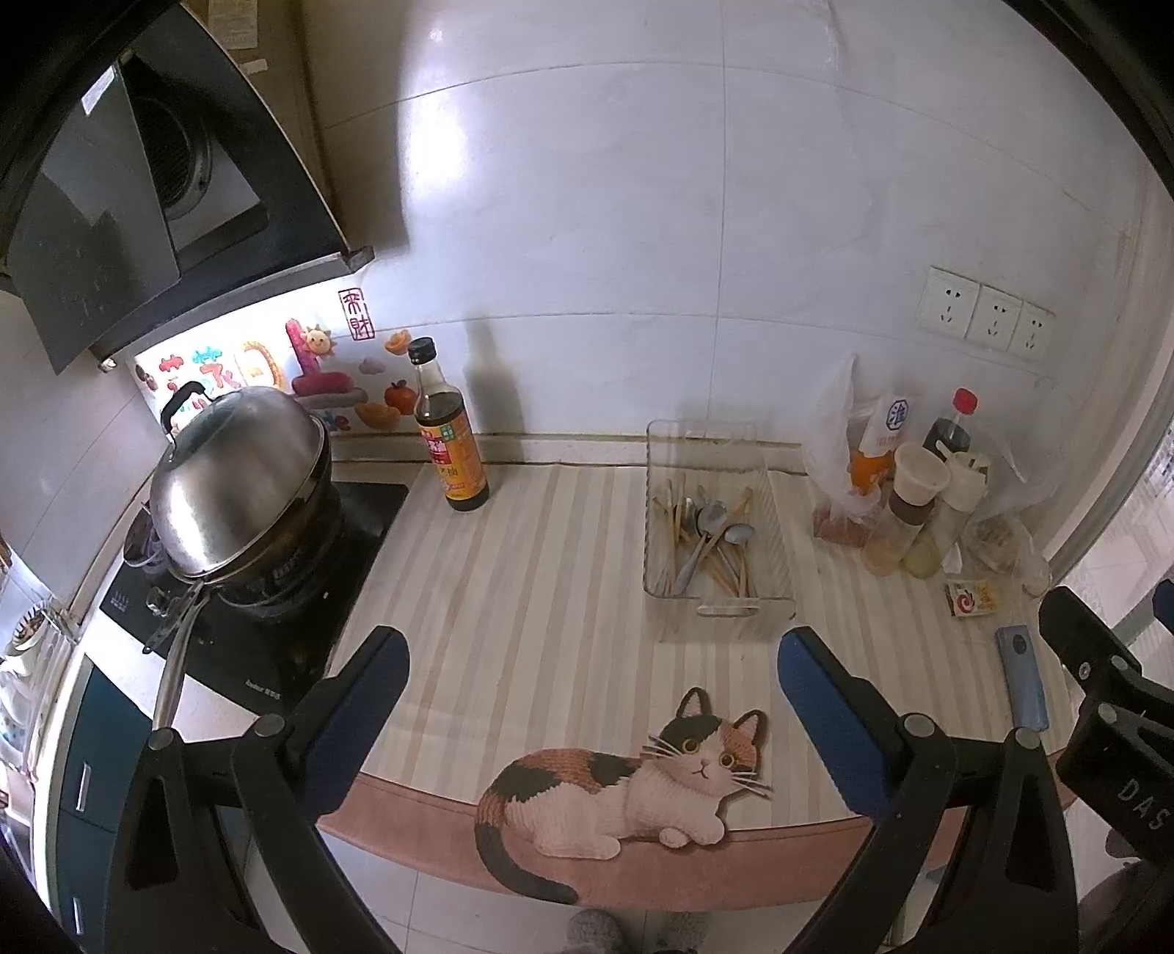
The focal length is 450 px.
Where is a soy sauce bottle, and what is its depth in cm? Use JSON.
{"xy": [442, 419], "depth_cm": 50.7}
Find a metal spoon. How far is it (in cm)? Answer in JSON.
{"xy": [711, 514], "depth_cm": 56.7}
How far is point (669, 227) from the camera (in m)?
0.41
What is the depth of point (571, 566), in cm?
54.6
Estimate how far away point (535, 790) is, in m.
0.36
